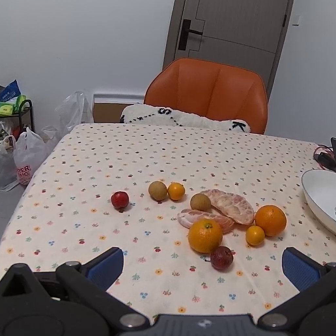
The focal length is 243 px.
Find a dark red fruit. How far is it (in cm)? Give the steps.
Pixel: (222, 258)
Opposite edges: (213, 268), (229, 249)
Apparent size = sqrt((229 - 213)^2 + (268 - 249)^2) = 25 px
Real size ≈ 2.7 cm
Distance from the camera = focal length * real size / apparent size = 243 * 2.7 / 25 = 26.2 cm
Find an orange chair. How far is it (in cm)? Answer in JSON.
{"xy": [206, 93], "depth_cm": 90.5}
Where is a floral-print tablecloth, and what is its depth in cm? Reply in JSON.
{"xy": [154, 156], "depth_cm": 44.4}
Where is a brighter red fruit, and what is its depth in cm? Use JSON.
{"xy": [120, 200], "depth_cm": 29.7}
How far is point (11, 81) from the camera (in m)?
1.25
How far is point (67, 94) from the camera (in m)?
1.47
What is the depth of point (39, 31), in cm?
111.6
